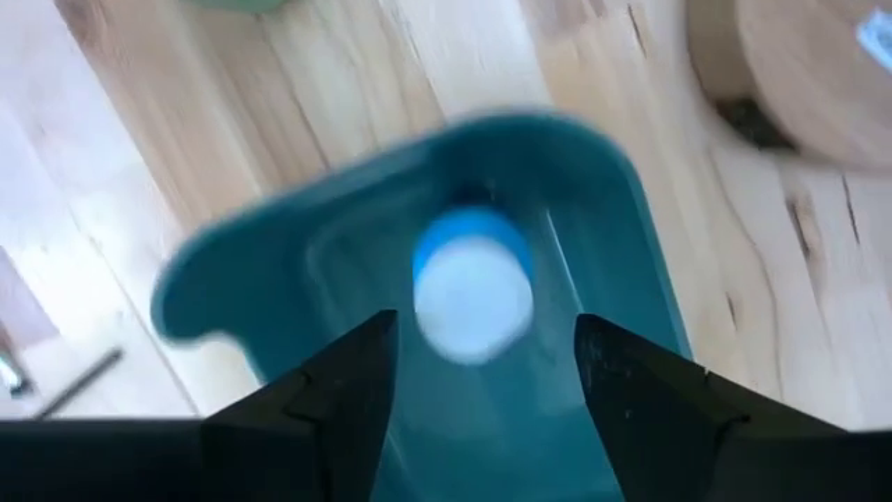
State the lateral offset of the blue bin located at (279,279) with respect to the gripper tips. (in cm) left 8.2 cm
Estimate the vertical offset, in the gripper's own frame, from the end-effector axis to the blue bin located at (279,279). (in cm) down 2.2 cm
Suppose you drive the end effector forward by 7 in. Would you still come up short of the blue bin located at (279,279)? no
